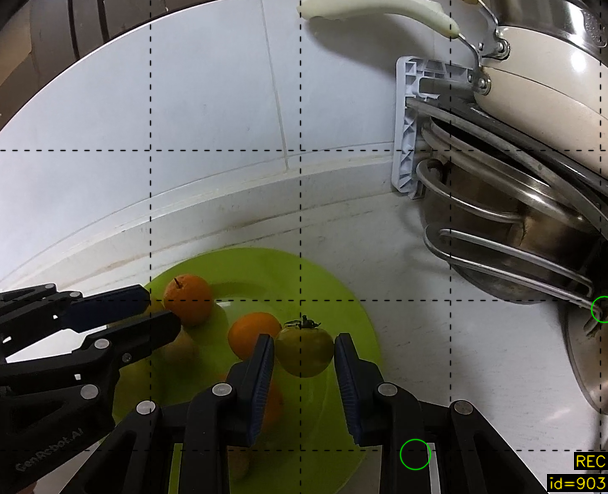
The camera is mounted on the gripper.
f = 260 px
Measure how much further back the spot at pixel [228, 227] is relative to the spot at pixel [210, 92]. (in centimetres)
8.3
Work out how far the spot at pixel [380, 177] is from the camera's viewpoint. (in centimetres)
29.4
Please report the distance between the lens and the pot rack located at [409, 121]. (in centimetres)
22.5
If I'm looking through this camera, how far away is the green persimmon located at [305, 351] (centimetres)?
11.2
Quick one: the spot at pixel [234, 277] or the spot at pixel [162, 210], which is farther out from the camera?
spot at pixel [162, 210]
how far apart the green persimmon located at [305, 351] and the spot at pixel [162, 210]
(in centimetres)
23.0
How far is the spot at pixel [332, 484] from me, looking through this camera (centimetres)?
8.9
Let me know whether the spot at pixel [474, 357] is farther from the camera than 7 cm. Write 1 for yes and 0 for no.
1
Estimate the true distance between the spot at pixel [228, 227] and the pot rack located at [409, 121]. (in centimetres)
22.6
